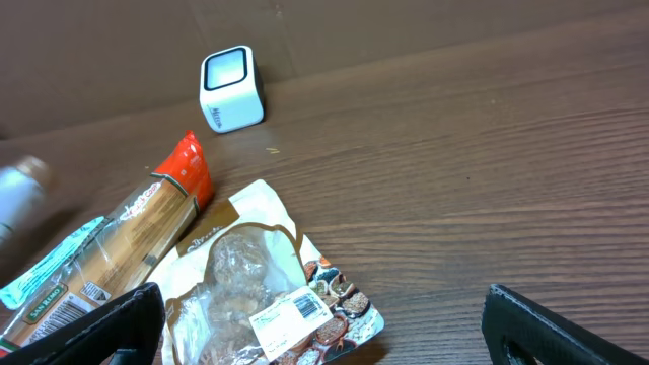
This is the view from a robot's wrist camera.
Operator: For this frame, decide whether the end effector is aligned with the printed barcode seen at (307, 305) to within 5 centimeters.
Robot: no
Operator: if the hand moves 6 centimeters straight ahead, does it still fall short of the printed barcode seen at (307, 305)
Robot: yes
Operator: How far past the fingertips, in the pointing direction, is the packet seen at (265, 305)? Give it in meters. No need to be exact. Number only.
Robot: 0.11
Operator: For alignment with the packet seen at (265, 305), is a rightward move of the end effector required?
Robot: no
